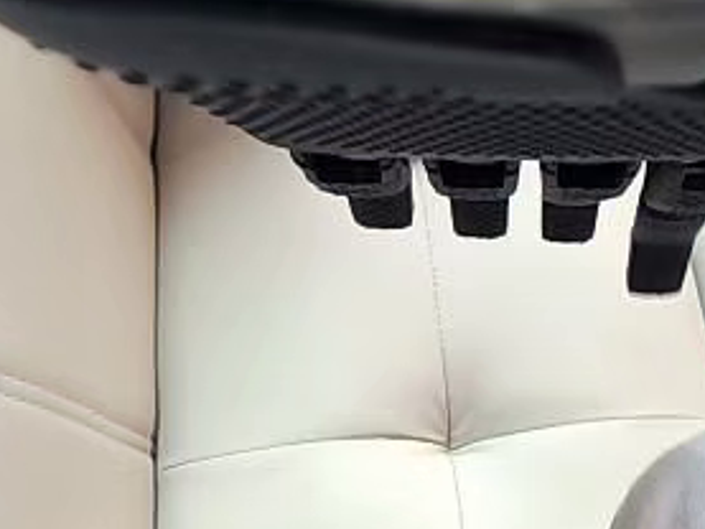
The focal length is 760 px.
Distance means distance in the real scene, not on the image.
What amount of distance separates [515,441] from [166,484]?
0.707 ft

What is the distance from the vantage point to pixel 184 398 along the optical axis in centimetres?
47.7

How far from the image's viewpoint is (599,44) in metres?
0.055

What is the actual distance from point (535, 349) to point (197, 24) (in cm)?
50.4

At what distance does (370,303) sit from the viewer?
532mm

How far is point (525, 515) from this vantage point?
481mm

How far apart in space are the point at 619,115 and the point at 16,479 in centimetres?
42.6

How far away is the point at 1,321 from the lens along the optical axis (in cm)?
46.5

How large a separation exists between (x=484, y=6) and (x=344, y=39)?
0.011 m

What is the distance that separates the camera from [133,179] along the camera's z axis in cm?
54.4

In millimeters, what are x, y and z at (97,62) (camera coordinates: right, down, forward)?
(-20, -16, 71)

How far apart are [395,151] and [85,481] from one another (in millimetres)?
398

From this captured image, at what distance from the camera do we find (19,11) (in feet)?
0.215

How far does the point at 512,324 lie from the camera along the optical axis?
0.546 metres

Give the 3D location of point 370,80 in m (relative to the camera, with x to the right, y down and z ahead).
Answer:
(0.002, -0.015, 0.065)

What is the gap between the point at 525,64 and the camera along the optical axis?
0.058 m

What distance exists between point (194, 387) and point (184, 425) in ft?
0.079

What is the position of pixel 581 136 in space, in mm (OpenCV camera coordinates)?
(21, -12, 71)
